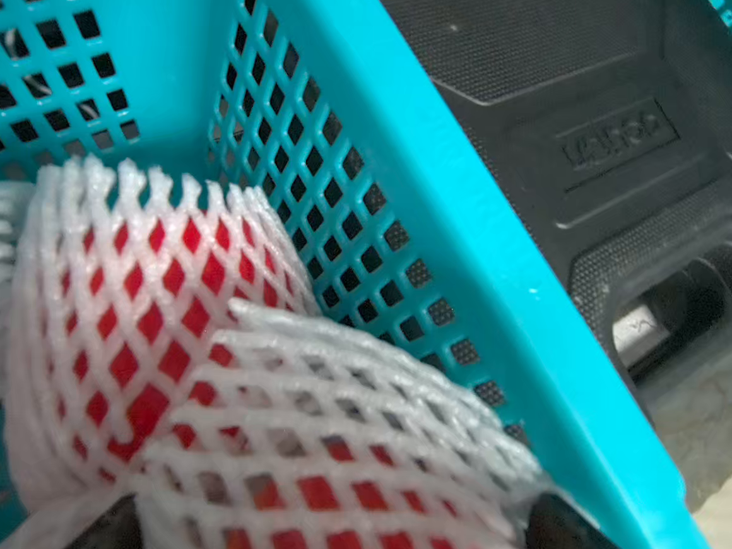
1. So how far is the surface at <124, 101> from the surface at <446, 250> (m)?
0.14
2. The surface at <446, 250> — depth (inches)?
4
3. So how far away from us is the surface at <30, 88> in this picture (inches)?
5
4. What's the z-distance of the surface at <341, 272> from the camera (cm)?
14
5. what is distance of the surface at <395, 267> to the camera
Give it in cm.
11
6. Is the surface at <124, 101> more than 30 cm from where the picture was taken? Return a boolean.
False
